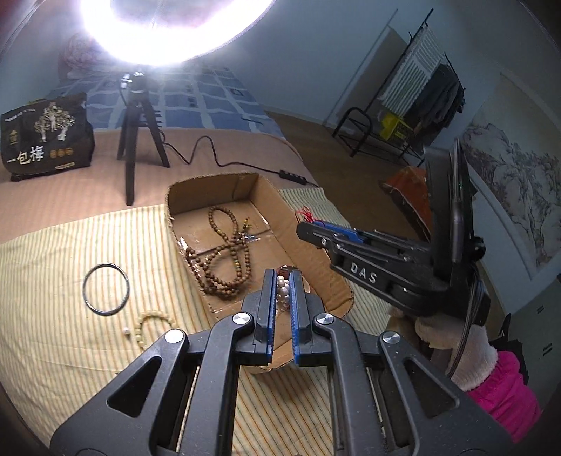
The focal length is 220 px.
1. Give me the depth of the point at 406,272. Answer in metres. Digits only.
0.109
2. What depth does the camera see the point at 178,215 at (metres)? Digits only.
0.303
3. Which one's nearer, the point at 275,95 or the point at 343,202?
point at 343,202
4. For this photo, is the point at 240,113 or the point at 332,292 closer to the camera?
point at 332,292
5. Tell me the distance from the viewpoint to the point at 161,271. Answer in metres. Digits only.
0.245
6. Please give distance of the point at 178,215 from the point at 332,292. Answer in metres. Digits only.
0.256
